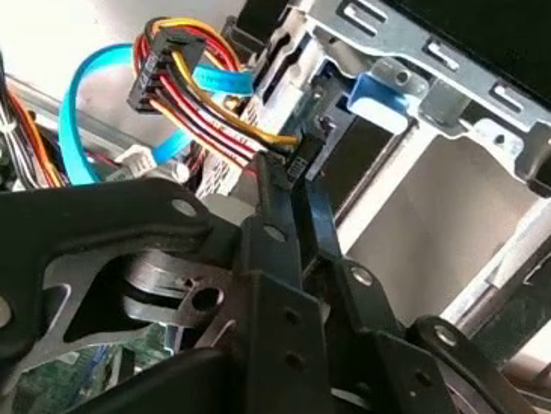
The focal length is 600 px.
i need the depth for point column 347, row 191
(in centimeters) about 18.8 centimeters
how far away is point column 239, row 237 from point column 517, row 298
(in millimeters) about 103 millimeters
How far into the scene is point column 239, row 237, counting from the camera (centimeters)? about 12.3 centimeters
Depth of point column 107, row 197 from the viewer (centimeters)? about 10.2 centimeters
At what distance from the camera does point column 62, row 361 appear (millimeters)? about 383 millimeters
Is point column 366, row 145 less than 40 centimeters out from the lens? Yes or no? yes
